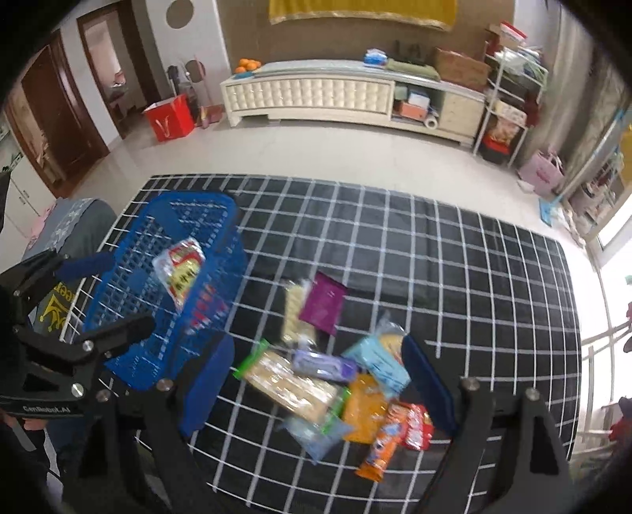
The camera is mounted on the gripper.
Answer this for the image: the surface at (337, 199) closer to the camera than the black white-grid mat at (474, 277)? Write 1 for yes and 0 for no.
0
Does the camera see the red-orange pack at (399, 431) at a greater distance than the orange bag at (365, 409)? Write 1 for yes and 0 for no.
0
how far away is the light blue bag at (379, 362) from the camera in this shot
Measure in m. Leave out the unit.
0.265
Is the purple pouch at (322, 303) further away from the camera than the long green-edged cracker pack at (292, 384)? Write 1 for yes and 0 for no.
1
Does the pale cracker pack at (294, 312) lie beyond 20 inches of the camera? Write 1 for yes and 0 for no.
0
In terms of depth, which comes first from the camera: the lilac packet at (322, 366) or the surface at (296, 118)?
lilac packet at (322, 366)
